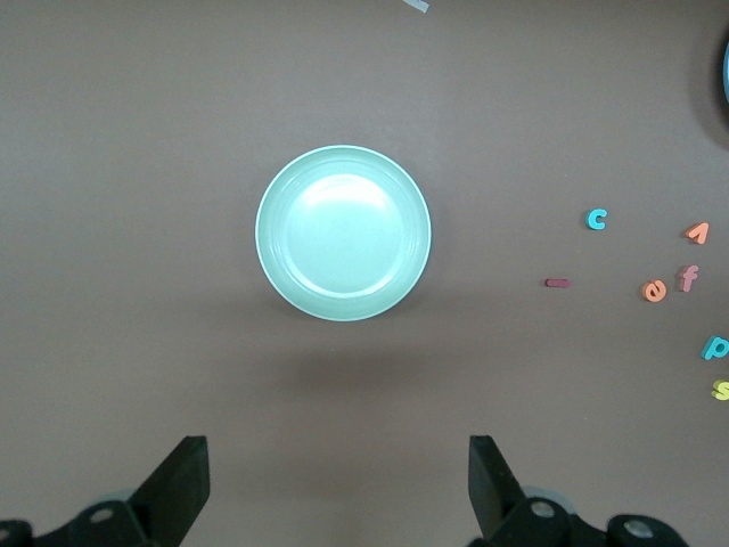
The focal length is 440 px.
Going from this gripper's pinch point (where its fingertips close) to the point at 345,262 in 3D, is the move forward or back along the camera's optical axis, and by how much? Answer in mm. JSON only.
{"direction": "forward", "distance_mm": 357}

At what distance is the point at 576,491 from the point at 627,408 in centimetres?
12.9

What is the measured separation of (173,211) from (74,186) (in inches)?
4.57

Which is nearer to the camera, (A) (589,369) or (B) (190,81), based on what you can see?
(B) (190,81)

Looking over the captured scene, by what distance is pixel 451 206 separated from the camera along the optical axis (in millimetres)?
521

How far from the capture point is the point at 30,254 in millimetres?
515

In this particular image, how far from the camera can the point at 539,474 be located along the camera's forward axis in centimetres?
57.6

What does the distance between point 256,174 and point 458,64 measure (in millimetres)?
262

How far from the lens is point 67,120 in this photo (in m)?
0.495

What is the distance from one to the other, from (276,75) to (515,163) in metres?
0.292

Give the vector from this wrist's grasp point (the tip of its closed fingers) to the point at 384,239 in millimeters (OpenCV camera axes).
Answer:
(30, -107, 354)

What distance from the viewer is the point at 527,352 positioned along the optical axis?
0.550 m

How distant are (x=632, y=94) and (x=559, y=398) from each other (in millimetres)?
376

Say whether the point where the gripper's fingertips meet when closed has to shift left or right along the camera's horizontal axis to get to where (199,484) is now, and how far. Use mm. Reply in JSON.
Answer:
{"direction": "left", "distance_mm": 45}

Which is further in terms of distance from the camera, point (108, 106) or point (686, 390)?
point (686, 390)

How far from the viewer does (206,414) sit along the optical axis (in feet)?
1.806

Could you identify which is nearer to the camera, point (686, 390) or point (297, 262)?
point (297, 262)

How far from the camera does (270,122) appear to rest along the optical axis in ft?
1.645

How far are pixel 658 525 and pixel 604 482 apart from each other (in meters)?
0.589

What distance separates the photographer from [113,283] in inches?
20.60

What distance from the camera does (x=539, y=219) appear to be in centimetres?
52.7

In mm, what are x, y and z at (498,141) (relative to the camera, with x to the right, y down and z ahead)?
(152, -159, 512)

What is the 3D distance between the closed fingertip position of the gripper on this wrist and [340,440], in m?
0.422

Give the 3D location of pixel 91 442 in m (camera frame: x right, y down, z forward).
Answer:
(-0.349, 0.207, 0.552)

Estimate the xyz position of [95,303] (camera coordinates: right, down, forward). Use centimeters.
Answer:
(-32.8, 3.0, 52.6)
